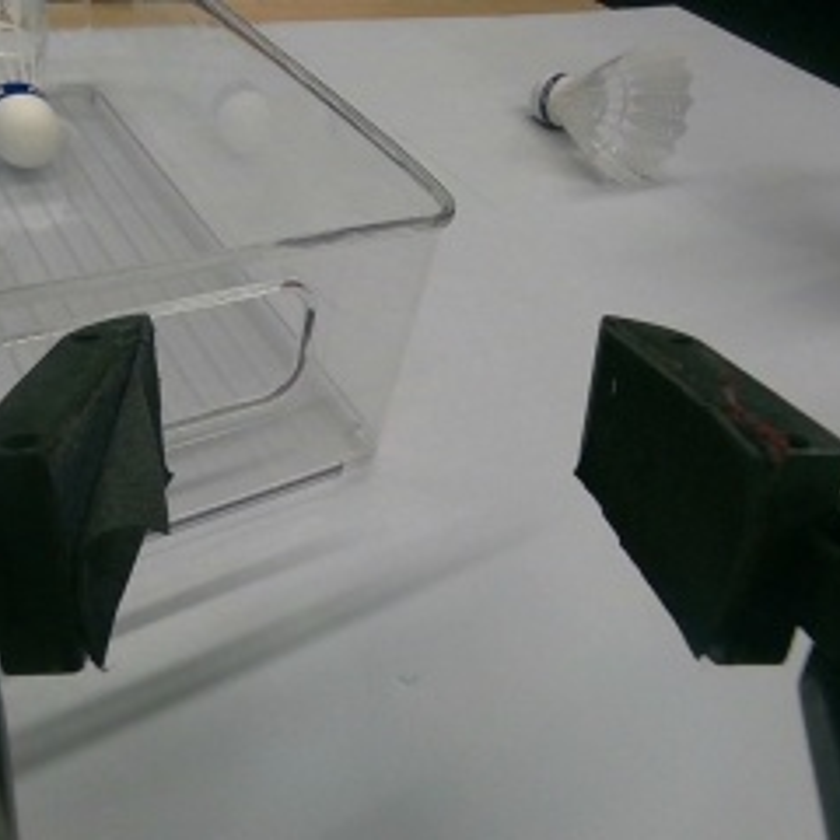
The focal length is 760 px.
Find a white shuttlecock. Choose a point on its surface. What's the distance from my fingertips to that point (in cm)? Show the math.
Where the fingertips would meet: at (373, 388), depth ≈ 10.8 cm
White shuttlecock: at (621, 106), depth ≈ 36.7 cm
Forward = object depth - fingertip depth = 36.7 - 10.8 = 25.9 cm
Right of the fingertips ≈ 13.2 cm
Down from the fingertips ≈ -14.8 cm
Total distance = √(forward² + right² + down²) = √(25.9² + 13.2² + (-14.8)²) = 32.6 cm
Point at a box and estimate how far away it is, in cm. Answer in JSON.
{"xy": [229, 211], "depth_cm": 27.6}
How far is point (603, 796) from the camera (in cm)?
15.6
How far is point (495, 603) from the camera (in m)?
0.186
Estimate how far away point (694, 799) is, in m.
0.159
